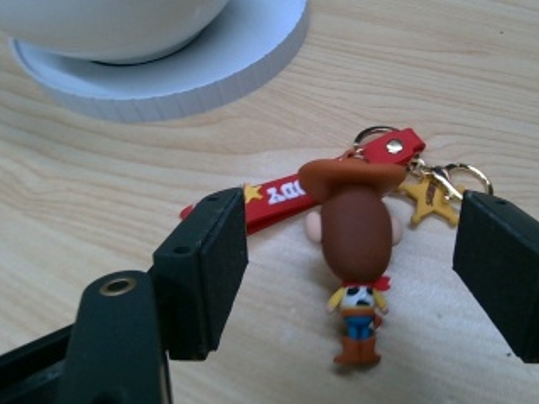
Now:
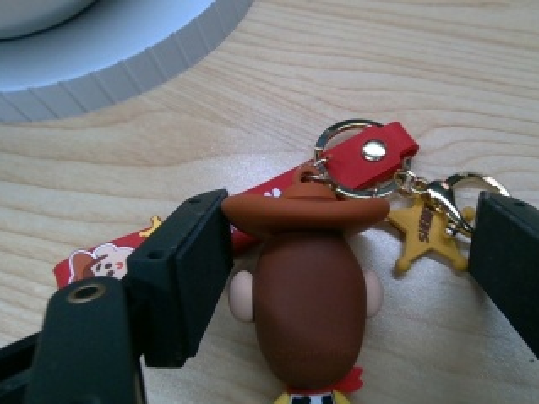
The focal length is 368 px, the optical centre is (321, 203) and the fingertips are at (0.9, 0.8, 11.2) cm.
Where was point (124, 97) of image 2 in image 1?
[212, 107]
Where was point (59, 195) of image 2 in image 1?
[170, 171]
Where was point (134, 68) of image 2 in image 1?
[223, 87]
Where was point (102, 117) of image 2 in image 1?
[196, 120]
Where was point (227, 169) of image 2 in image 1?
[289, 157]
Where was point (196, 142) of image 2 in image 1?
[266, 139]
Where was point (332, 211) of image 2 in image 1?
[372, 168]
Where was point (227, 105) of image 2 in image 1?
[287, 115]
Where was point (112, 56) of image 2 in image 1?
[209, 78]
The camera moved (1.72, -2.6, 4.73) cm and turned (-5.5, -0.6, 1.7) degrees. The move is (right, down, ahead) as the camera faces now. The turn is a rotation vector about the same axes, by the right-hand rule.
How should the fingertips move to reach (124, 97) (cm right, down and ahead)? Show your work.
In image 1: (212, 107)
Lens distortion: small
Without the rotation = (212, 107) rotated by (5.5, 0.6, -1.7) degrees = (210, 72)
Parallax in x = 210 − 124 = 86 px
Pixels from centre = 210 − 321 = -111 px
Depth = (focal length × move right − pixels from centre × move ahead) / parallax = (368 × 1.72 − (-111) × 4.73) / 86 = (632.96 − (-525.03)) / 86 = 1157.99 / 86 = 13.5 cm
Right of the camera = (x − centre x) × depth / focal length = (124 − 321) × 13.5 / 368 = -7.2 cm
Down from the camera = (y − centre y) × depth / focal length = (97 − 203) × 13.5 / 368 = -3.9 cm
Offset = (right, down, depth) − fingertips = (-7.2, -3.9, 13.5) − (0.9, 0.8, 11.2) = (-8.1, -4.7, 2.3) cm
Would closing now pinch that exact spot? no
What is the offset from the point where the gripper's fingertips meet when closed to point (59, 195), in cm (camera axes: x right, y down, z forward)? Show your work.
In image 1: (170, 171)
Lens distortion: small
Without the rotation = (170, 171) rotated by (5.5, 0.6, -1.7) degrees = (171, 140)
Parallax in x = 171 − 59 = 112 px
Pixels from centre = 171 − 321 = -150 px
Depth = (focal length × move right − pixels from centre × move ahead) / parallax = (368 × 1.72 − (-150) × 4.73) / 112 = (632.96 − (-709.5)) / 112 = 1342.46 / 112 = 12.0 cm
Right of the camera = (x − centre x) × depth / focal length = (59 − 321) × 12.0 / 368 = -8.5 cm
Down from the camera = (y − centre y) × depth / focal length = (195 − 203) × 12.0 / 368 = -0.3 cm
Offset = (right, down, depth) − fingertips = (-8.5, -0.3, 12.0) − (0.9, 0.8, 11.2) = (-9.4, -1.1, 0.8) cm
Would closing now pinch that exact spot? no
